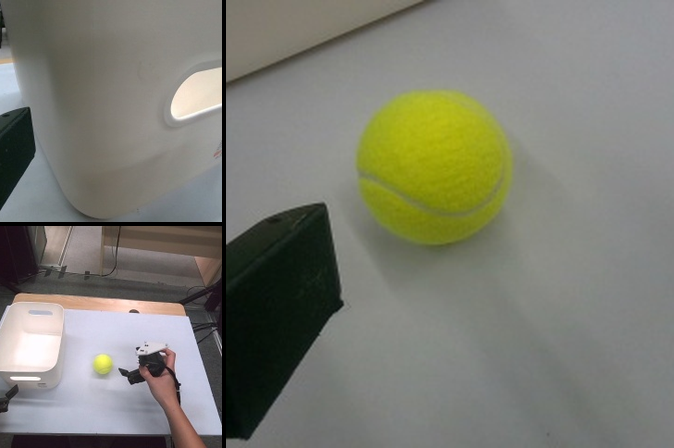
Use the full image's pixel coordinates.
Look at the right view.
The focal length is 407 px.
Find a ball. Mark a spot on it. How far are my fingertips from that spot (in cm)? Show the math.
Where the fingertips would meet: pixel (539, 247), depth ~ 11.2 cm
Ball: pixel (434, 167), depth ~ 15.2 cm
Ahead = object depth - fingertip depth = 15.2 - 11.2 = 4.0 cm
Right of the fingertips ~ -3.6 cm
Down from the fingertips ~ -2.8 cm
Straight-line distance = sqrt(ahead**2 + right**2 + down**2) = sqrt(4.0**2 + (-3.6)**2 + (-2.8)**2) = 6.1 cm
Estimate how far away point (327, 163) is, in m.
0.220
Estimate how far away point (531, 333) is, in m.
0.180
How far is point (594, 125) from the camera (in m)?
0.245
